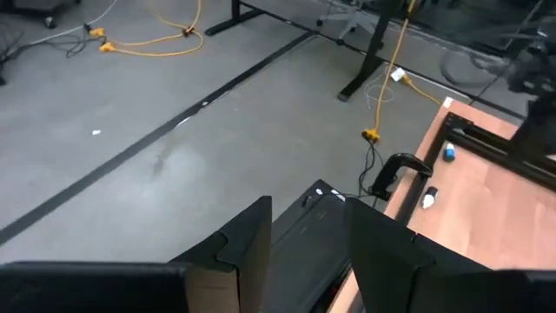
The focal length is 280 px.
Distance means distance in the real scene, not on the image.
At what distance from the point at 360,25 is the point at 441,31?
36.36 inches

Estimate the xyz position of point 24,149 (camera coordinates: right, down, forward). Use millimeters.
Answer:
(-1403, -56, 1523)

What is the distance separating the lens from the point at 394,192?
1.703ft

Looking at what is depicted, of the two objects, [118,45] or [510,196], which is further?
[118,45]

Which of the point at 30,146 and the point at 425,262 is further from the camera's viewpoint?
the point at 30,146

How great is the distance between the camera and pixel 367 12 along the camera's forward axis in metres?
2.768

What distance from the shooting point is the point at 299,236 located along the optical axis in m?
0.822

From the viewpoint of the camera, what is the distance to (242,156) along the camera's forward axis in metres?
1.641

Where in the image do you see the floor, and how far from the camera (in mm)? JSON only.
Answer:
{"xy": [234, 161], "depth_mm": 1616}

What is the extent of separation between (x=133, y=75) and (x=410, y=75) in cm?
222.0

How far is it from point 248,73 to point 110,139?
107.7cm

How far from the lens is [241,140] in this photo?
1.722 metres

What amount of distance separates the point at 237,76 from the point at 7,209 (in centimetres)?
153.8

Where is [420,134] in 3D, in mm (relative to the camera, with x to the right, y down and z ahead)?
(956, -171, 1919)

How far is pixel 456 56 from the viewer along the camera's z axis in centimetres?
271.5

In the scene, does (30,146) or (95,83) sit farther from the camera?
(95,83)

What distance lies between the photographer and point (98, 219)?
1308 mm

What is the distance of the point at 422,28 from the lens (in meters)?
2.985
